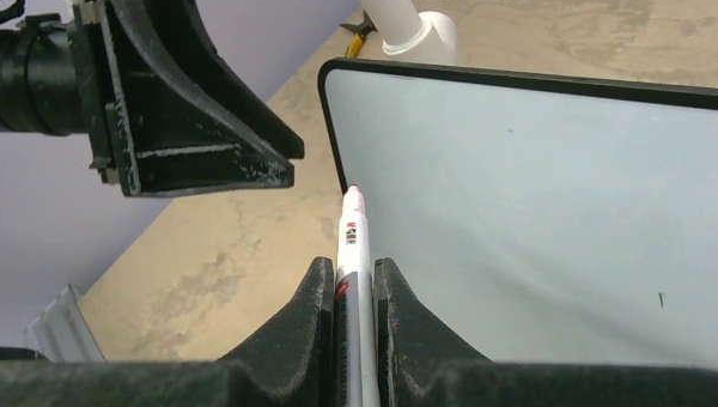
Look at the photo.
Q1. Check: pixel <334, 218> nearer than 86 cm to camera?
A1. Yes

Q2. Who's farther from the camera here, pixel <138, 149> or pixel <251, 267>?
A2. Pixel <251, 267>

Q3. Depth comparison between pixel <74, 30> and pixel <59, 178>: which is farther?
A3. Pixel <59, 178>

